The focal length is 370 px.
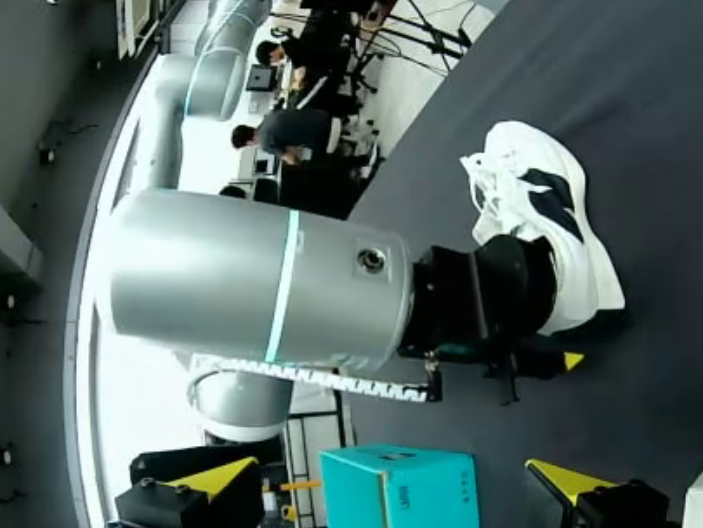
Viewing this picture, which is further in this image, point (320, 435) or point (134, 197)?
point (320, 435)

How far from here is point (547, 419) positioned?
36.5 cm

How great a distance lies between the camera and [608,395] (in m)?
0.29

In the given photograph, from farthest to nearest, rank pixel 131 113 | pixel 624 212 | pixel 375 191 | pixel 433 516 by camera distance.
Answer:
pixel 131 113, pixel 375 191, pixel 433 516, pixel 624 212

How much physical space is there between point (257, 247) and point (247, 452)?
2.47 metres

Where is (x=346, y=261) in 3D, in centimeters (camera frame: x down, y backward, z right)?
(-0.1, -20.4, -0.3)

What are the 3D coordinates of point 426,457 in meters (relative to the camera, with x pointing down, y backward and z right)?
(0.312, -0.526, 0.118)

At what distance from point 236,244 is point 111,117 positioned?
4.29 m

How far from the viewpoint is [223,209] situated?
0.20 meters

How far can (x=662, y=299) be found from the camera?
24.9cm

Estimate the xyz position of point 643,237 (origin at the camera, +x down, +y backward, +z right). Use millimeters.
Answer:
(-40, -275, 279)

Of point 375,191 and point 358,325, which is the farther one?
point 375,191

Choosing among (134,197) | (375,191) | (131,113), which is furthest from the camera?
(131,113)

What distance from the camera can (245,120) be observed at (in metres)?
4.16

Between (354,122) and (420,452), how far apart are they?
3373 mm

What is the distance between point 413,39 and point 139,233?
1.46 meters

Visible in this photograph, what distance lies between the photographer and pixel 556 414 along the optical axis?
35.4 centimetres

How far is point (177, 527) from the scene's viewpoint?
0.174 ft

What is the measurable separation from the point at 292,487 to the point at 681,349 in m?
2.32

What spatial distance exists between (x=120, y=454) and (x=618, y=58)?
3.73 m

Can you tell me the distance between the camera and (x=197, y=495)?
0.06 meters

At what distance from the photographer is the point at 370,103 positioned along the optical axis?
11.177 ft

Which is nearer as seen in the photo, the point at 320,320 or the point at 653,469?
the point at 320,320
